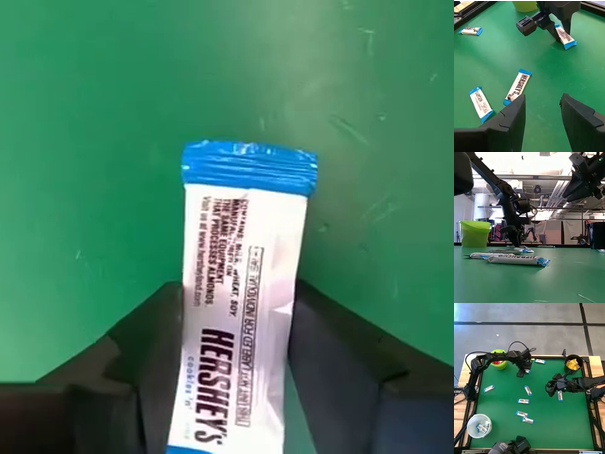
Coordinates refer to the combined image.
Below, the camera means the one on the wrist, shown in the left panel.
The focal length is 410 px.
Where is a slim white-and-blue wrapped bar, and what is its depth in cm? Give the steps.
Pixel: (237, 329)
Edges: (183, 297), (293, 302)
Apparent size = √((293 - 183)² + (302 - 297)²) = 110 px
Real size ≈ 2.6 cm
Depth = focal length × real size / apparent size = 410 × 2.6 / 110 = 9.7 cm
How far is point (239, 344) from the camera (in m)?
0.096
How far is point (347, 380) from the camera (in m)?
0.069
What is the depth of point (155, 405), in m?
0.069
